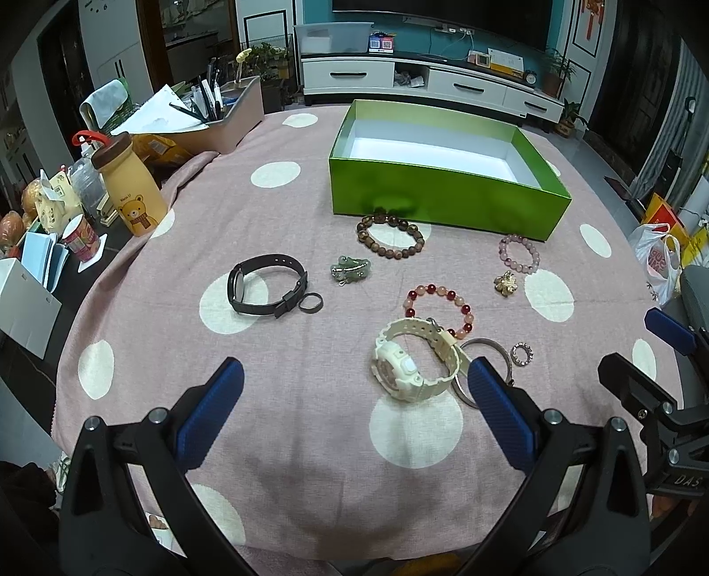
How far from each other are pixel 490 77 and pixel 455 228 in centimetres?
189.7

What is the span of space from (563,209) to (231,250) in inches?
15.00

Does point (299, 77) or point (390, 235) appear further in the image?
point (299, 77)

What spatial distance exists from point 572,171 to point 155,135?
0.788 meters

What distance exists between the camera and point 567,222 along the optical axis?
31.4 centimetres

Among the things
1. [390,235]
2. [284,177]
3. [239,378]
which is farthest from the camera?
[284,177]

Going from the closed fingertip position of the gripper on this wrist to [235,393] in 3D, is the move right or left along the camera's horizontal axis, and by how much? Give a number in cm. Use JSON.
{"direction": "left", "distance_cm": 4.8}

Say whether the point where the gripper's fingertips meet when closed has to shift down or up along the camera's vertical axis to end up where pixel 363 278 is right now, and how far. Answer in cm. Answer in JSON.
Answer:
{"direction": "up", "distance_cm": 3.7}

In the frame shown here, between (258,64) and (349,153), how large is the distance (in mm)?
1743

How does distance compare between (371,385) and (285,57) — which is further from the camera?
(285,57)

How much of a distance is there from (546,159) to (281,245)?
1.826 feet

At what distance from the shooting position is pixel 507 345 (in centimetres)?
21.3

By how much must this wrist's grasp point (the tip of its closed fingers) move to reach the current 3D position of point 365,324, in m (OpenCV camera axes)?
(0.009, 0.002, 0.096)

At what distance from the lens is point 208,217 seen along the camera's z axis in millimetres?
306

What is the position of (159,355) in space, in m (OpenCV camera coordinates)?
(-0.183, 0.070, 0.201)

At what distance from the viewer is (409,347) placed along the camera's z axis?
0.215 meters

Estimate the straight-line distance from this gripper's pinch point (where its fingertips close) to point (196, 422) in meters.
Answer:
0.082

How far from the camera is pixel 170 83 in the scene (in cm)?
162.7

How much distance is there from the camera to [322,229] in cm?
29.0

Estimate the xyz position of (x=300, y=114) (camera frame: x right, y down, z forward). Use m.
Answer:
(-0.114, -0.351, 0.491)

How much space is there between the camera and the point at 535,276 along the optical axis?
25.7cm

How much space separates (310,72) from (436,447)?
1.949 metres

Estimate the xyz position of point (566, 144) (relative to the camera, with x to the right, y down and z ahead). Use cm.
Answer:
(183.7, -118.5, 159.8)

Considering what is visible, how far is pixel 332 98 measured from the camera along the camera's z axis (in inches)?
62.24

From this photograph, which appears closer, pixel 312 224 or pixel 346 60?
pixel 312 224

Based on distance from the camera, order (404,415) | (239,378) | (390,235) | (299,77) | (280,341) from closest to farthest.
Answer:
1. (239,378)
2. (404,415)
3. (280,341)
4. (390,235)
5. (299,77)

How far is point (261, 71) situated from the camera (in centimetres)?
139.5
